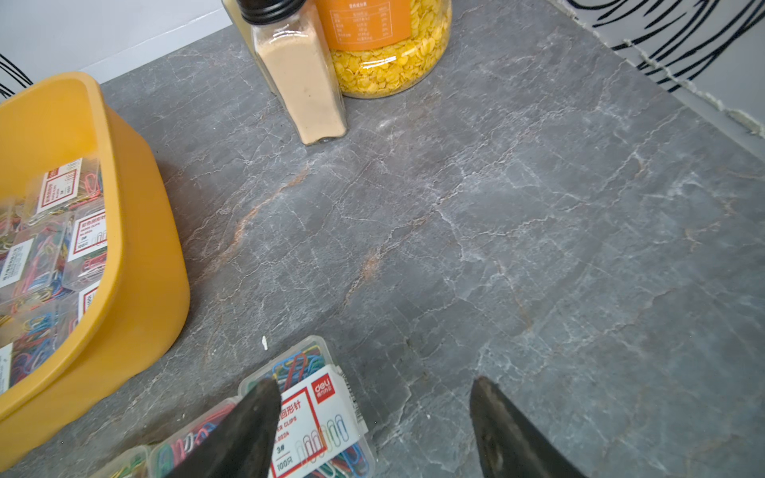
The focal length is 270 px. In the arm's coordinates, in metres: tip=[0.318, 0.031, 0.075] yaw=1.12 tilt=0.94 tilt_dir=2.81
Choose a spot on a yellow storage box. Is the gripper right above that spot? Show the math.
Yellow storage box: pixel (59, 125)
Going straight down, the gripper lands at: (395, 388)
Error right in the picture ≈ -0.281 m
Error up in the picture ≈ 0.186 m
Picture right, in the arm's axes = (cos(yaw), sin(yaw)) = (cos(1.12), sin(1.12)) = (0.436, 0.900)
Picture up, in the arm's axes = (-sin(yaw), cos(yaw)) = (-0.900, 0.436)
Move = error right × picture right + error up × picture up = -0.281 × (0.436, 0.900) + 0.186 × (-0.900, 0.436) = (-0.290, -0.172) m
New position = tip + move = (0.318, 0.031) + (-0.290, -0.172) = (0.028, -0.141) m
Length of the move = √((-0.290)² + (-0.172)²) = 0.337 m
Lined up (within 0.02 m)? 0.337 ≥ 0.02, so no
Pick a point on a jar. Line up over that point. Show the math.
Jar: pixel (375, 72)
Going straight down, the gripper lands at: (395, 388)
Error right in the picture ≈ -0.006 m
Error up in the picture ≈ 0.215 m
Picture right, in the arm's axes = (cos(yaw), sin(yaw)) = (cos(1.12), sin(1.12)) = (0.436, 0.900)
Picture up, in the arm's axes = (-sin(yaw), cos(yaw)) = (-0.900, 0.436)
Move = error right × picture right + error up × picture up = -0.006 × (0.436, 0.900) + 0.215 × (-0.900, 0.436) = (-0.196, 0.088) m
New position = tip + move = (0.318, 0.031) + (-0.196, 0.088) = (0.122, 0.119) m
Length of the move = √((-0.196)² + 0.088²) = 0.215 m
Already lined up (within 0.02 m)? 0.215 ≥ 0.02, so no
